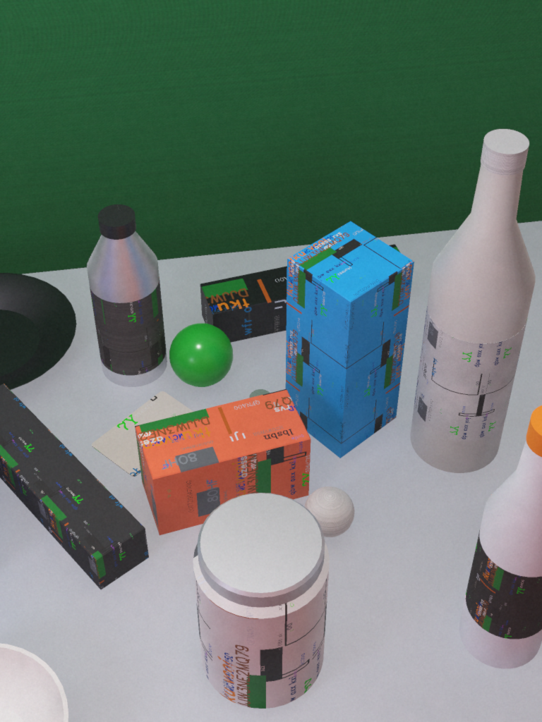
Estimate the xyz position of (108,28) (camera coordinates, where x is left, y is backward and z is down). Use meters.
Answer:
(0.156, -1.070, -0.320)

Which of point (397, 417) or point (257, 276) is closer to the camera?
point (397, 417)

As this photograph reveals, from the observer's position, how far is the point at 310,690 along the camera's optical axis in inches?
31.04

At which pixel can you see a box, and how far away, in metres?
(67, 496), 0.862 metres

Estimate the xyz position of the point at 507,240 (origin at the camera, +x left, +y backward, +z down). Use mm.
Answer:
(-166, -783, -85)

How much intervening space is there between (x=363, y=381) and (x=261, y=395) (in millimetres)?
83

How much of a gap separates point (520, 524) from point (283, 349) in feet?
1.26

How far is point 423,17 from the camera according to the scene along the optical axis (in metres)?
1.12

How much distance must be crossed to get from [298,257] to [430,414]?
169 millimetres

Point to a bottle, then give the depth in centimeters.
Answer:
[476, 319], 80.8 centimeters

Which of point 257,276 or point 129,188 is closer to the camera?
point 257,276

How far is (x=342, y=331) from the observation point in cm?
84.3

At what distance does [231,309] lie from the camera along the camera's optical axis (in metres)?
1.01

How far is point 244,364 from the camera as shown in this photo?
3.348ft

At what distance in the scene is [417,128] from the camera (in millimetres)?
1208

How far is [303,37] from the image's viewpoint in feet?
3.64

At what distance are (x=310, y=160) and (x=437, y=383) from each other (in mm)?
427

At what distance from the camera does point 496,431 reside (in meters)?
0.91

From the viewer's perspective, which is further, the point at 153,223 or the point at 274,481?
the point at 153,223
